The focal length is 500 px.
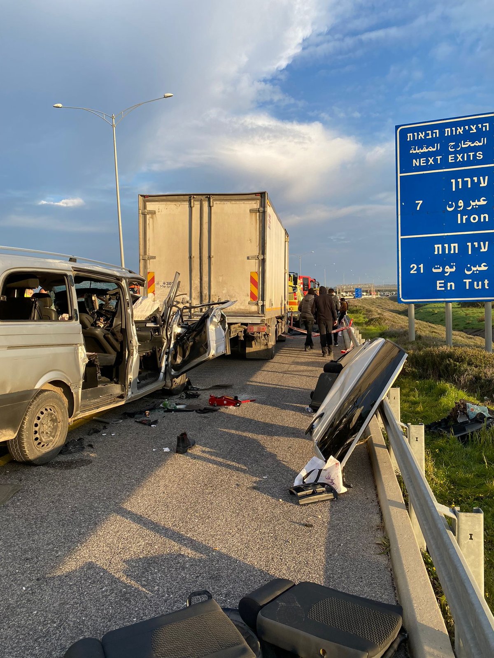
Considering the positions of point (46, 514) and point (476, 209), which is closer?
point (46, 514)

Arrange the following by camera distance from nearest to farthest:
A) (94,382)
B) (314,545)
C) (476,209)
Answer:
(314,545)
(94,382)
(476,209)

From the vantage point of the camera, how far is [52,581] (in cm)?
311

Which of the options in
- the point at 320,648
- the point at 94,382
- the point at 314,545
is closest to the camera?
the point at 320,648

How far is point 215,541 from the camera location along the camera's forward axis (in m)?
3.60

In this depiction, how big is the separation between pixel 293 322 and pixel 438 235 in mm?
18595

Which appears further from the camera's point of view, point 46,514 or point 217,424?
point 217,424

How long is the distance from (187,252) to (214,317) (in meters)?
3.84

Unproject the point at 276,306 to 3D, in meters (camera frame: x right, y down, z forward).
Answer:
(0.88, -0.66, 14.71)

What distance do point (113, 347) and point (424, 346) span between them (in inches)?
289

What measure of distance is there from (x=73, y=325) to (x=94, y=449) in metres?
1.47

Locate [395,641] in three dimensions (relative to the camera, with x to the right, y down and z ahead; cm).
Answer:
(68, 142, 228)

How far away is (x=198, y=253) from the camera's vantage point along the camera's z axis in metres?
12.0

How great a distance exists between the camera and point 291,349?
16.9m

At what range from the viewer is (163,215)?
12.1 meters

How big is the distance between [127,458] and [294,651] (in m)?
3.66

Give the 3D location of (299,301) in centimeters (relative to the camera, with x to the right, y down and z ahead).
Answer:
(293, -154, 2775)

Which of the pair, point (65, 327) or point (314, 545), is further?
point (65, 327)

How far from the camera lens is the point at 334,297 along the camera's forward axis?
16203 millimetres

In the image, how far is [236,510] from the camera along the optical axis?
13.5ft

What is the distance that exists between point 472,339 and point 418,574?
20.8 metres

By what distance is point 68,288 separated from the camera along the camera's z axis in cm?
580

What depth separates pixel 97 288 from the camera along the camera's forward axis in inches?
322
